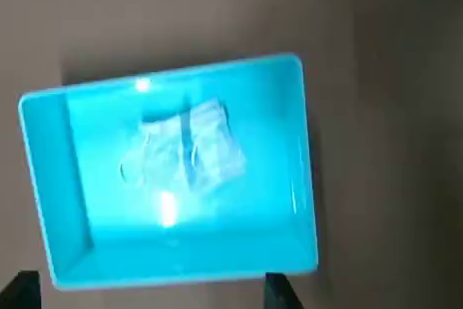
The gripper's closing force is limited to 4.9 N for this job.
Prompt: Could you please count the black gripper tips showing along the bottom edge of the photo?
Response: There are two black gripper tips along the bottom edge.

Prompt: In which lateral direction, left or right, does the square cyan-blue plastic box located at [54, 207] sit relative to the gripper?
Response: left

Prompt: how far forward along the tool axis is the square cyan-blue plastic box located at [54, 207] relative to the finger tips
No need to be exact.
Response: 326 mm

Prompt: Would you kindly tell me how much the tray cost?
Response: I'm sorry, but I can't tell the tray's price from a photo.

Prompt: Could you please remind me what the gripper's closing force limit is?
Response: 4.9 N

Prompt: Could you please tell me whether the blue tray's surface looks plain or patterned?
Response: Plain and shiny

